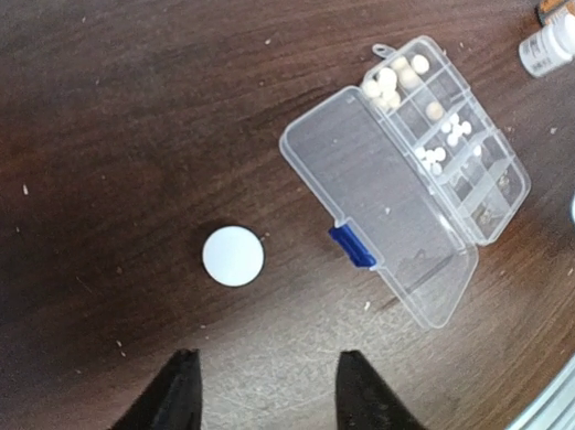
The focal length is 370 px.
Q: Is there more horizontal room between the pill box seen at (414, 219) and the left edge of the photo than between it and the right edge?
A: Yes
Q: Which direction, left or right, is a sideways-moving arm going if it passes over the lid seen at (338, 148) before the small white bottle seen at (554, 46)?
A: Right
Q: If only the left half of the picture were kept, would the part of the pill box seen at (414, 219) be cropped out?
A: Yes
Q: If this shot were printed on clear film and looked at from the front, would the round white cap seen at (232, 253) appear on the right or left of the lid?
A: Left
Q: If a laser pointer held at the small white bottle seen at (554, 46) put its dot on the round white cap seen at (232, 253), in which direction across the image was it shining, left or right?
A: Left
